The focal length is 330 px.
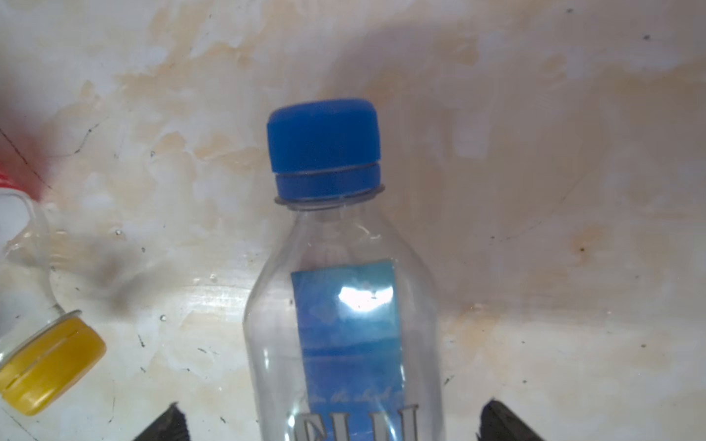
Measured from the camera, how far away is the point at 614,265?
125 mm

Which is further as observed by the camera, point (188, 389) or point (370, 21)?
point (188, 389)

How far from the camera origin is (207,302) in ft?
0.454

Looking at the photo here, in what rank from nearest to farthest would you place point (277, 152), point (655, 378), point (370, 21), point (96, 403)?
point (277, 152)
point (370, 21)
point (655, 378)
point (96, 403)

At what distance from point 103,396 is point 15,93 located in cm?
13.3

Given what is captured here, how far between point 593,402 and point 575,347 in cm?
2.5

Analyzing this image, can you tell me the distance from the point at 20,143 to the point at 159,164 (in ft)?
0.199

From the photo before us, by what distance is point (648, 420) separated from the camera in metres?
0.138

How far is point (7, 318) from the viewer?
108 mm

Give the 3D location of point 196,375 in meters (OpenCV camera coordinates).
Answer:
(-0.073, 0.068, 0.147)

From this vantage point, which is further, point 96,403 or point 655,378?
point 96,403

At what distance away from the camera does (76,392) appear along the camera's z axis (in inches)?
6.07

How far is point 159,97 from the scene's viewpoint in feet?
0.397

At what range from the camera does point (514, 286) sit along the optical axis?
0.423ft

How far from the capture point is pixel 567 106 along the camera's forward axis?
11.5 cm

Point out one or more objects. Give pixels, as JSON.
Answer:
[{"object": "clear Fiji bottle", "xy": [350, 361]}]

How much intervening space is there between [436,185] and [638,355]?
10.0 cm

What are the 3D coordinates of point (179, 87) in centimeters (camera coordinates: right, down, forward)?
(-6.4, -4.6, 12.0)
